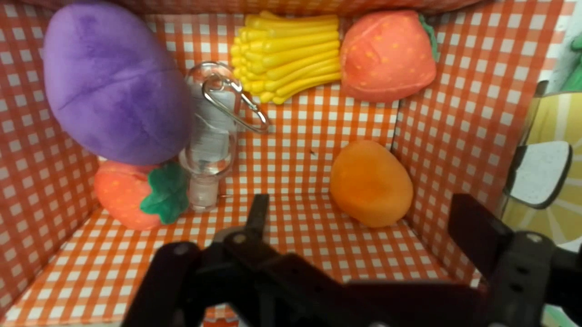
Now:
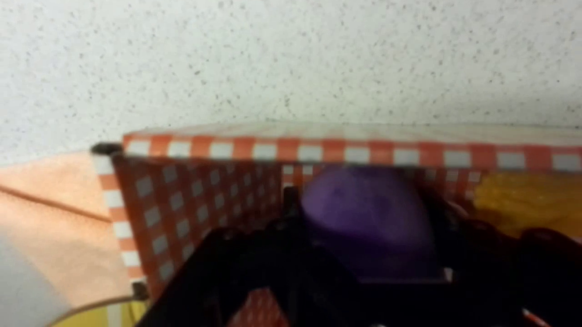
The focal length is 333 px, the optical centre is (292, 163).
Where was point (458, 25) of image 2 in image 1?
out of view
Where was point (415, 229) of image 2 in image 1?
moved
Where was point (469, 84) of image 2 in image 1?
out of view
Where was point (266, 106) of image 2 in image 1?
out of view
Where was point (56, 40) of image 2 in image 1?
out of view
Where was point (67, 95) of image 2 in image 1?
out of view
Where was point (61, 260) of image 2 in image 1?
out of view
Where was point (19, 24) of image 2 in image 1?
out of view
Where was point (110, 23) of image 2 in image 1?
out of view
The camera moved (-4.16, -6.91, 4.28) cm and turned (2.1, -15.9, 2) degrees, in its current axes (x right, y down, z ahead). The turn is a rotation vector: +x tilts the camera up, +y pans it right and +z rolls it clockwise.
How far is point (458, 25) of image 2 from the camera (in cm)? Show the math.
In image 1: out of view, so can't triangulate
Depth ≈ 14.9 cm
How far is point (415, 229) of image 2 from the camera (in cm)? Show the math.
In image 1: it moved, so can't triangulate
Depth ≈ 12.5 cm
